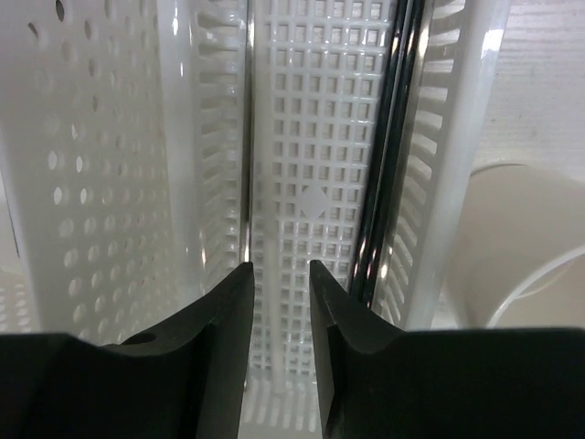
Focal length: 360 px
Q: Given 0.06m, is the point at (x=18, y=212) nearer the camera than that? (yes/no)
A: No
Q: Check which of the point at (x=153, y=84) and the point at (x=311, y=150) is farther from the camera.
A: The point at (x=311, y=150)
Q: Camera-to-point at (x=368, y=41) range?
A: Approximately 0.145m
Q: depth check: the point at (x=53, y=53) vs the point at (x=308, y=153), which is farther
A: The point at (x=308, y=153)
